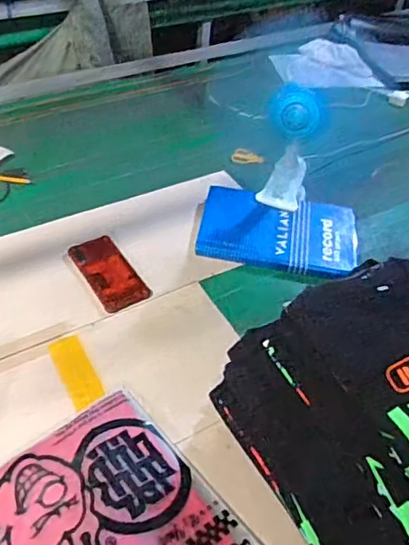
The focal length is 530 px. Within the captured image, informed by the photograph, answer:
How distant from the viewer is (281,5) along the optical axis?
88.58 inches

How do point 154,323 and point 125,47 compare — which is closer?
point 154,323

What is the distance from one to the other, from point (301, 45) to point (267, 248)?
903 millimetres

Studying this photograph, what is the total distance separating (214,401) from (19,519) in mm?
271

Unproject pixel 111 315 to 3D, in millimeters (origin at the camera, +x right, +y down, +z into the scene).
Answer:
(-147, 67, 843)

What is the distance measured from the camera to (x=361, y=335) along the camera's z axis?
575mm

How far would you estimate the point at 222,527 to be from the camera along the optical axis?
0.624 meters

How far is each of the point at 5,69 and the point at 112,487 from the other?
5.357ft

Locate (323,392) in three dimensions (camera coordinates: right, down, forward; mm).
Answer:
(122, 122, 577)

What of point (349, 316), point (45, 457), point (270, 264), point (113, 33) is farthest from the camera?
point (113, 33)

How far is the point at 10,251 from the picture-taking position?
3.018 feet

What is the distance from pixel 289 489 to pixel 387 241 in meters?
0.539

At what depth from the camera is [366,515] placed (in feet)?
1.867

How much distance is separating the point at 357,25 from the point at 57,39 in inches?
39.55

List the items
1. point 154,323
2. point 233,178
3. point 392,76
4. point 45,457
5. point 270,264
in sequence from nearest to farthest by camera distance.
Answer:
point 45,457, point 154,323, point 270,264, point 233,178, point 392,76

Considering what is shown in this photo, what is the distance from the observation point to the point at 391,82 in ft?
4.992

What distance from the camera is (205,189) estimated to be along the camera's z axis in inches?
41.55

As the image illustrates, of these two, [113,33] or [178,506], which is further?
[113,33]

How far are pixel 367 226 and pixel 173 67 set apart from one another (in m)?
0.864

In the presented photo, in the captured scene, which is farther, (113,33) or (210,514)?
(113,33)

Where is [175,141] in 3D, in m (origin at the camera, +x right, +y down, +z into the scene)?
(-0.067, -0.299, 1.193)

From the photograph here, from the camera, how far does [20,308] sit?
83.6 centimetres

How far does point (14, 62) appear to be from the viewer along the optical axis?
180.7 centimetres
